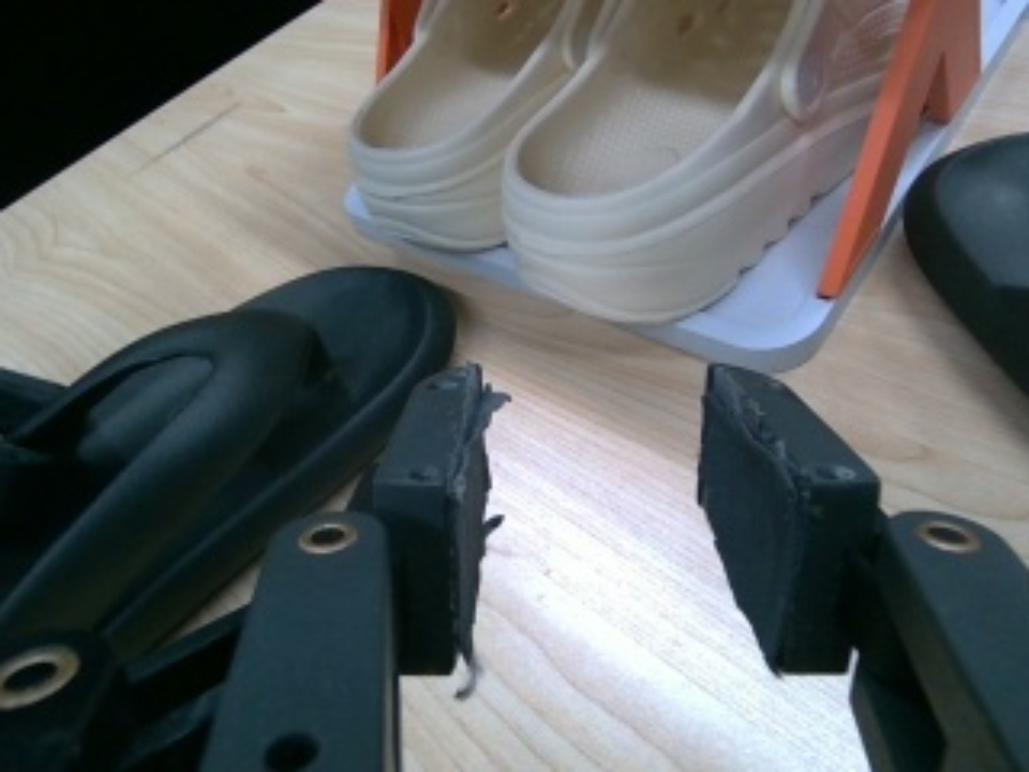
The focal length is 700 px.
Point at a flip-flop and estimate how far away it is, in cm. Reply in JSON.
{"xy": [229, 419], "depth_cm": 21.0}
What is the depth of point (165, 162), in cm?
45.4
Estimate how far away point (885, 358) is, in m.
0.23
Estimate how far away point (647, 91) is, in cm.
27.8
